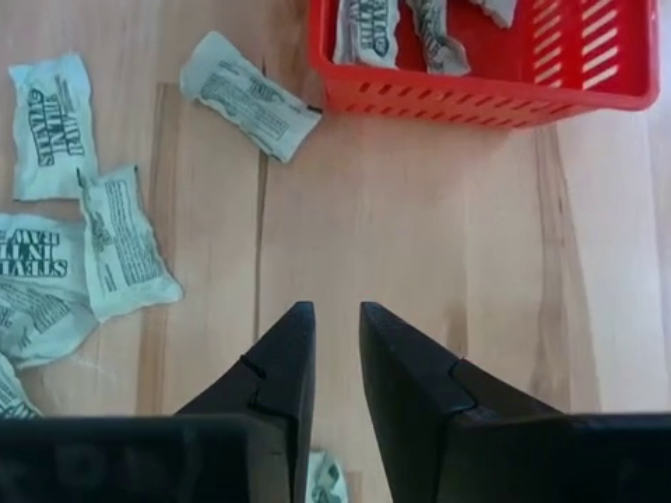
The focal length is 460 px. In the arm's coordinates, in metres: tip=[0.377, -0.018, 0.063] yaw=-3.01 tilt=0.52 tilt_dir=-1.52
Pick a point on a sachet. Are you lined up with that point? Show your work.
Sachet: pixel (17, 263)
Going straight down, the gripper lands at: (321, 324)
Offset right in the picture ≈ -0.111 m
Offset up in the picture ≈ 0.022 m
Picture right, in the arm's axes = (cos(yaw), sin(yaw)) = (cos(-3.01), sin(-3.01)) = (-0.991, -0.131)
Picture up, in the arm's axes = (-sin(yaw), cos(yaw)) = (0.131, -0.991)
Move = offset right × picture right + offset up × picture up = -0.111 × (-0.991, -0.131) + 0.022 × (0.131, -0.991) = (0.113, -0.007) m
Target = tip + move = (0.377, -0.018) + (0.113, -0.007) = (0.490, -0.025) m
Length of the move = √(0.113² + (-0.007)²) = 0.113 m
Lined up (within 0.02 m)? 0.113 ≥ 0.02, so no
